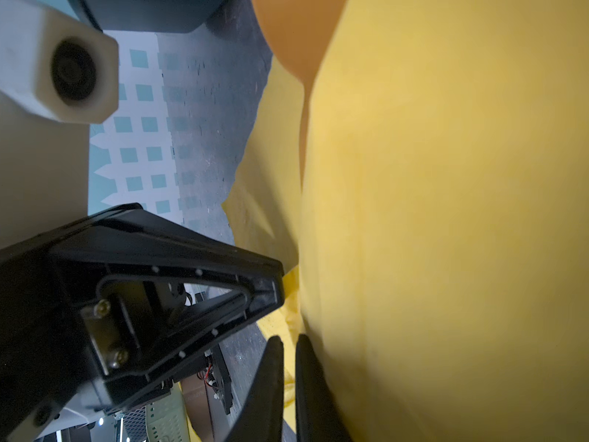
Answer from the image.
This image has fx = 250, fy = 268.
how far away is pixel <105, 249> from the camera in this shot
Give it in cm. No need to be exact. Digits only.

9

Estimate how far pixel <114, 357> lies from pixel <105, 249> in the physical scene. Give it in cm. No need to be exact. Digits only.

4

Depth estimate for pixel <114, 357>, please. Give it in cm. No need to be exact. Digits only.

9

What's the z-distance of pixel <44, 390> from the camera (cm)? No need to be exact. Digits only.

8

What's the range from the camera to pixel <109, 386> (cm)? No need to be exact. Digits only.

10

